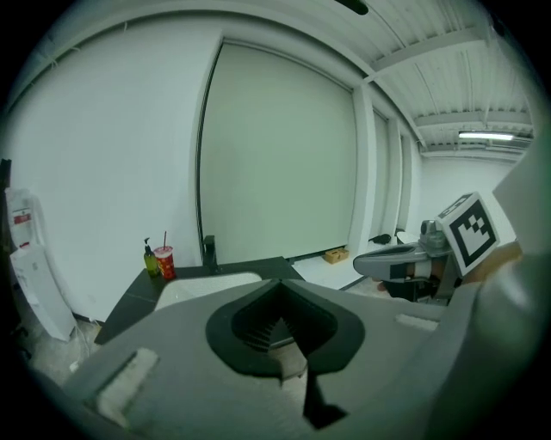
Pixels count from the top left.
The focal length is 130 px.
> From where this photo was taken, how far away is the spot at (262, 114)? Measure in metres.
Around 0.801 metres.
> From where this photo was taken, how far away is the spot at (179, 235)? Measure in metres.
Around 0.609 metres.
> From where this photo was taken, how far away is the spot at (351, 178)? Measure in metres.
Around 1.226 metres.
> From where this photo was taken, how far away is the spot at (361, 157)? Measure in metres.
Around 1.173 metres.
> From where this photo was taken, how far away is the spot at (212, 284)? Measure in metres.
Around 0.511 metres.
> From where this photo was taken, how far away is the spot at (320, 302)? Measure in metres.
Around 0.069 metres.
